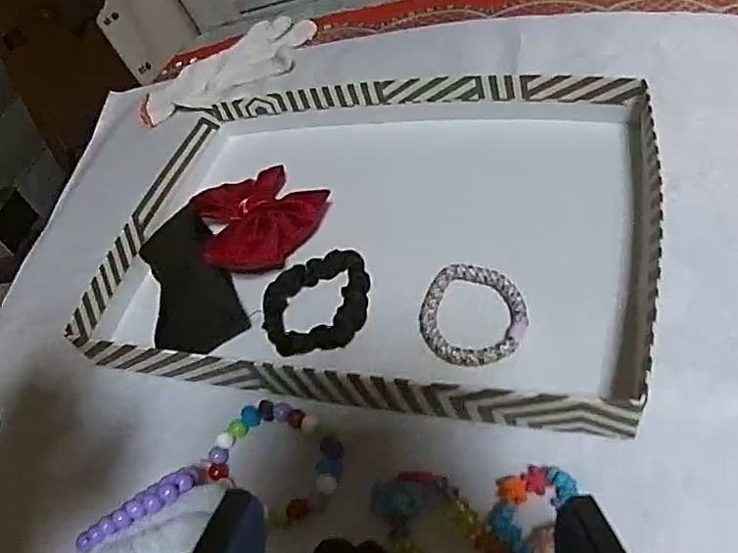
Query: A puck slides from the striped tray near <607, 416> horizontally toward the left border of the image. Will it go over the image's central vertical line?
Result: yes
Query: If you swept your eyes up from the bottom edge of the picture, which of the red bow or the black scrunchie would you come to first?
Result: the black scrunchie
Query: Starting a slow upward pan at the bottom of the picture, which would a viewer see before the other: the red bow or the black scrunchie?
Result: the black scrunchie
